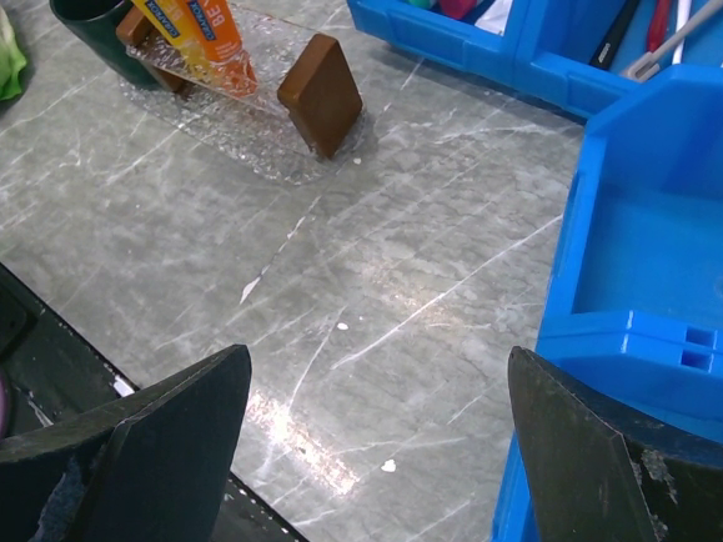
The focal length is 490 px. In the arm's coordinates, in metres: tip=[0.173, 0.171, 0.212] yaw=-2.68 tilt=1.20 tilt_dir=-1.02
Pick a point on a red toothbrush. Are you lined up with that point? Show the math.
Red toothbrush: pixel (657, 28)
Spot straight below the gripper: (453, 413)
Offset right in the image ~ 0.172 m
Offset up in the image ~ 0.290 m
Image right, in the arm's axes = (cos(yaw), sin(yaw)) = (cos(-2.68), sin(-2.68)) = (-0.895, -0.445)
Image up, in the arm's axes = (-sin(yaw), cos(yaw)) = (0.445, -0.895)
Move = offset right * image right + offset up * image up = 0.172 * (-0.895, -0.445) + 0.290 * (0.445, -0.895) = (-0.025, -0.336) m
New position = tip + move = (0.173, 0.171) + (-0.025, -0.336) = (0.148, -0.165) m
Length of the move = sqrt((-0.025)**2 + (-0.336)**2) = 0.337 m
Lined up (within 0.02 m)? 0.337 >= 0.02, so no
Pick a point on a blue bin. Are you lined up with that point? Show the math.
Blue bin: pixel (679, 231)
Spot straight below the gripper: (453, 413)
Offset right in the image ~ 0.163 m
Offset up in the image ~ 0.121 m
Image right, in the arm's axes = (cos(yaw), sin(yaw)) = (cos(-2.68), sin(-2.68)) = (-0.895, -0.445)
Image up, in the arm's axes = (-sin(yaw), cos(yaw)) = (0.445, -0.895)
Move = offset right * image right + offset up * image up = 0.163 * (-0.895, -0.445) + 0.121 * (0.445, -0.895) = (-0.092, -0.181) m
New position = tip + move = (0.173, 0.171) + (-0.092, -0.181) = (0.081, -0.010) m
Length of the move = sqrt((-0.092)**2 + (-0.181)**2) = 0.203 m
Lined up (within 0.02 m)? 0.203 >= 0.02, so no
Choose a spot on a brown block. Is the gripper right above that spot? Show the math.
Brown block: pixel (319, 94)
Spot straight below the gripper: (453, 413)
Offset right in the image ~ -0.083 m
Offset up in the image ~ 0.226 m
Image right, in the arm's axes = (cos(yaw), sin(yaw)) = (cos(-2.68), sin(-2.68)) = (-0.895, -0.445)
Image up, in the arm's axes = (-sin(yaw), cos(yaw)) = (0.445, -0.895)
Move = offset right * image right + offset up * image up = -0.083 * (-0.895, -0.445) + 0.226 * (0.445, -0.895) = (0.175, -0.165) m
New position = tip + move = (0.173, 0.171) + (0.175, -0.165) = (0.348, 0.006) m
Length of the move = sqrt(0.175**2 + (-0.165)**2) = 0.241 m
Lined up (within 0.02 m)? 0.241 >= 0.02, so no
